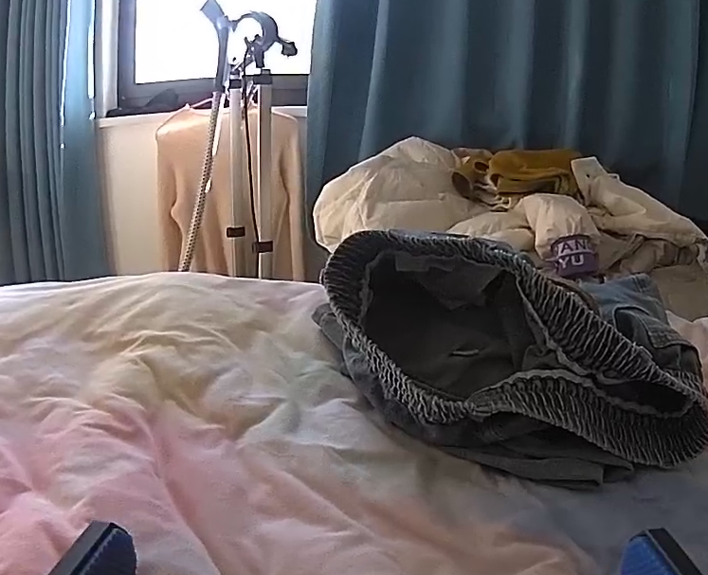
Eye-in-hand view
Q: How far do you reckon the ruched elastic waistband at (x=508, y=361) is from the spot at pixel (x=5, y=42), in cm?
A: ~176.8 cm
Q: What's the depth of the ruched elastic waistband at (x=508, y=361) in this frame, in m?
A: ~0.439 m
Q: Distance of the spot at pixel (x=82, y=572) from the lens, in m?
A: ~0.087 m
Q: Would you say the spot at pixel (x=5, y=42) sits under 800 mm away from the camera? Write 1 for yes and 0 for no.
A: 0
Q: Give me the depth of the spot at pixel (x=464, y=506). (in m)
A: ~0.358 m
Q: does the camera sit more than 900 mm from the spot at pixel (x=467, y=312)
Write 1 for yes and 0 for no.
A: 0
